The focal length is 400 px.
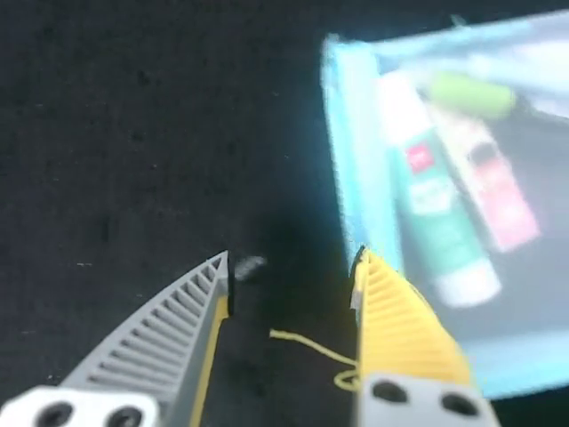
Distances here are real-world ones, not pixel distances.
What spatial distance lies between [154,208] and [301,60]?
0.080 metres

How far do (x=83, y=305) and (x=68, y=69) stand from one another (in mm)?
90

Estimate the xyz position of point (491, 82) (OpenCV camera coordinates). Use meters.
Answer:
(0.078, -0.046, 0.147)

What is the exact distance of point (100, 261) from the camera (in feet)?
0.500

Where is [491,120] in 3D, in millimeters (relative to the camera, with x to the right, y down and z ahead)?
(78, -32, 147)

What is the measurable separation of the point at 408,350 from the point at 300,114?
3.75 inches

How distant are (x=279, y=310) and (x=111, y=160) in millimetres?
85

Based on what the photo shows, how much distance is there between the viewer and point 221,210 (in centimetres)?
15.3

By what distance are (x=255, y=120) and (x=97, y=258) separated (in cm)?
7.9

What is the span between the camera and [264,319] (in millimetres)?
151

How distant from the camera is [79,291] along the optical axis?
152 millimetres

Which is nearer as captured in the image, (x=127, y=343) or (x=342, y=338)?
(x=127, y=343)

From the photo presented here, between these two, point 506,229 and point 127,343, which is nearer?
point 127,343

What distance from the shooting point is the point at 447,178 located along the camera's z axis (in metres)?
0.144

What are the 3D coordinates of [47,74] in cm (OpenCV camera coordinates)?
(-8.7, -5.1, 15.6)

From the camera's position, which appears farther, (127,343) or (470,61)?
(470,61)

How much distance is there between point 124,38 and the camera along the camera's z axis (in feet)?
0.511

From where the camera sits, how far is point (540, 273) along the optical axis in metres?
0.148

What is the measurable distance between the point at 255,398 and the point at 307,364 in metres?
0.023

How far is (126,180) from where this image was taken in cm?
15.4

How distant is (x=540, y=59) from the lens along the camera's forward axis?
5.86 inches
